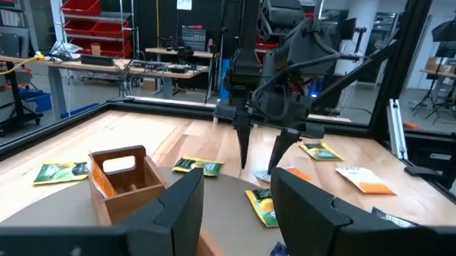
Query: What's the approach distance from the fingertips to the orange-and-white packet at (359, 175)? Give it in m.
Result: 0.287 m in the pointing direction.
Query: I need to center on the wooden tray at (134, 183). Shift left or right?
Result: Left.
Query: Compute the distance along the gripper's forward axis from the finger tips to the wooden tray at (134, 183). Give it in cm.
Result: That'd be 19.8 cm.
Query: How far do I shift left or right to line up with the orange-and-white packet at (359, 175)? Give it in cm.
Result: About 24.3 cm to the right, I think.
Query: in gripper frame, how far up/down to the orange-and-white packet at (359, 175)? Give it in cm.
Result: Move the gripper 15.6 cm down.
